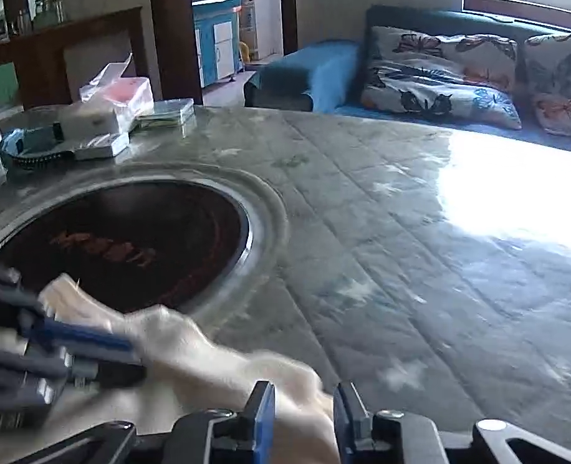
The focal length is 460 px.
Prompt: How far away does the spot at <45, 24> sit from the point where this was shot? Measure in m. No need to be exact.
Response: The camera sees the spot at <45, 24> at a depth of 2.35 m.

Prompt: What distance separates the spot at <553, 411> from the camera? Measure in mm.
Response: From where the picture was taken, the spot at <553, 411> is about 187 mm away.

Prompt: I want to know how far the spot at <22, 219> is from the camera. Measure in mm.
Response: The spot at <22, 219> is at a depth of 402 mm.

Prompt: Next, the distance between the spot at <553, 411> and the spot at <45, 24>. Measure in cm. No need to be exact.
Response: The Euclidean distance from the spot at <553, 411> to the spot at <45, 24> measures 302 cm.

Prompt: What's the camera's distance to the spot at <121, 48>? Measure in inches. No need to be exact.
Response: The z-distance from the camera to the spot at <121, 48> is 95 in.

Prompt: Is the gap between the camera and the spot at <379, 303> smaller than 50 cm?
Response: Yes.

